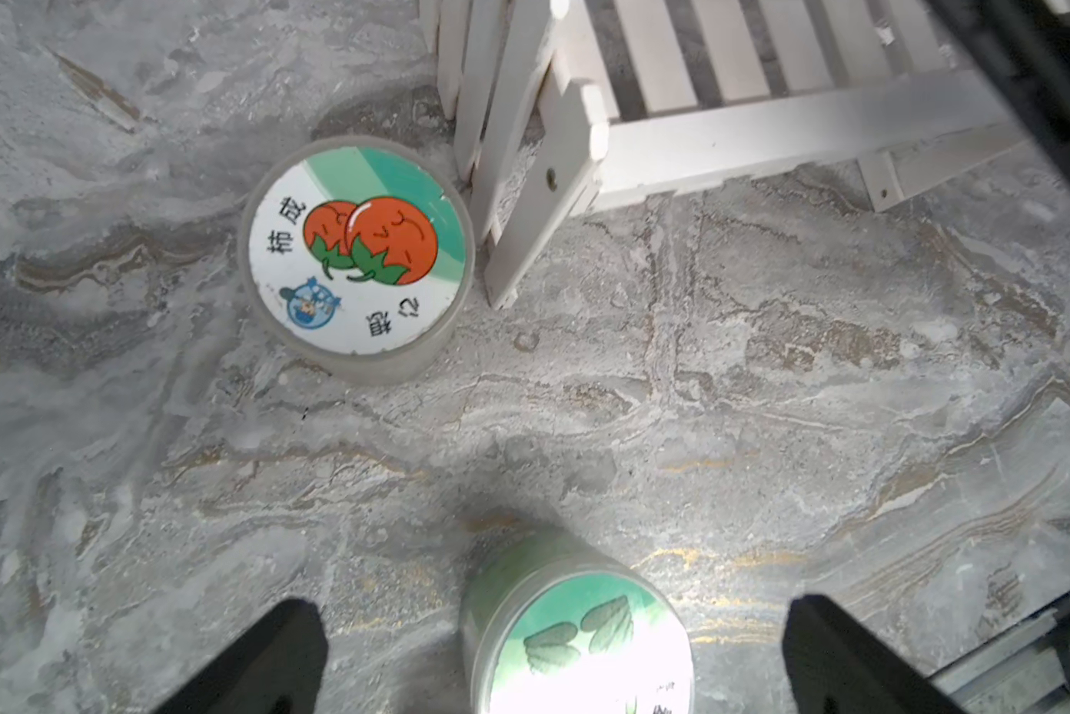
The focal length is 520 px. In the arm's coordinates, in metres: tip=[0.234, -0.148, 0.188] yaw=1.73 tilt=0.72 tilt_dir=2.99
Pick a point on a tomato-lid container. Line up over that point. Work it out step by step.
Tomato-lid container: at (359, 245)
Where the gripper would land: (465, 520)
Offset right in the picture ≈ -0.050 m
Offset up in the picture ≈ 0.101 m
Picture right, in the arm's axes = (cos(yaw), sin(yaw)) = (cos(1.73), sin(1.73)) = (-0.159, 0.987)
Picture up, in the arm's axes = (-sin(yaw), cos(yaw)) = (-0.987, -0.159)
Move = offset right * picture right + offset up * picture up = -0.050 * (-0.159, 0.987) + 0.101 * (-0.987, -0.159) = (-0.092, -0.065) m
New position = tip + move = (0.234, -0.148) + (-0.092, -0.065) = (0.142, -0.213) m
Distance to move = sqrt((-0.092)^2 + (-0.065)^2) = 0.113 m
Lined up already (within 0.02 m)? 0.113 >= 0.02, so no
